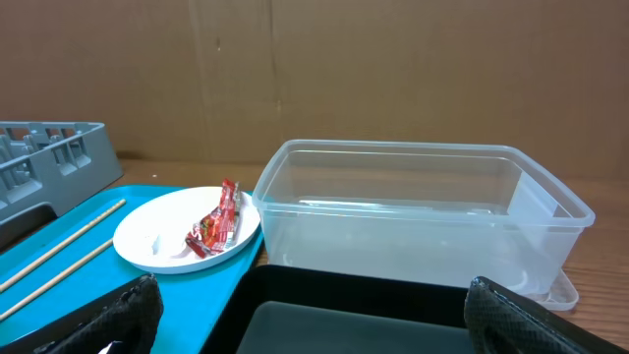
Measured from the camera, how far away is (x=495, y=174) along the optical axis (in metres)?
0.435

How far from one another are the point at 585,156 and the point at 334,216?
0.536 metres

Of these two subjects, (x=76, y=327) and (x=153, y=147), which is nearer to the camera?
(x=76, y=327)

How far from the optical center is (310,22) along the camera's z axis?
532 mm

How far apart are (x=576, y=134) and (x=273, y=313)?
583 mm

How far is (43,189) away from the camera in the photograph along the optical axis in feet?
1.507

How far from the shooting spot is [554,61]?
50.2cm

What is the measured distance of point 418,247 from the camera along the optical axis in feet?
0.976

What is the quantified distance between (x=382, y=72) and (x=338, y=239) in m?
0.354

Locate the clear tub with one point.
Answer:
(413, 216)

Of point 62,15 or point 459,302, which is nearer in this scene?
point 459,302

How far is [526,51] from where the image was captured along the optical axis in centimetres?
50.2

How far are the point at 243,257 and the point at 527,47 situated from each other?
532mm

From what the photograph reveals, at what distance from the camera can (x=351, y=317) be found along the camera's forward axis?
1.005ft

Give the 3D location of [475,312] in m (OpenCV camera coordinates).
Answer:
(0.046, 0.039, 0.089)

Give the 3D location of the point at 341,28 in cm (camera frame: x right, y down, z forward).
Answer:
(5.0, -24.5, 52.8)

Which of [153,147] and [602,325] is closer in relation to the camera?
[602,325]

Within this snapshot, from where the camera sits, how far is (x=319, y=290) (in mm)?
312

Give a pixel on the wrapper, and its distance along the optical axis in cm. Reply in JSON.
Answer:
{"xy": [218, 226], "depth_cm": 41.1}
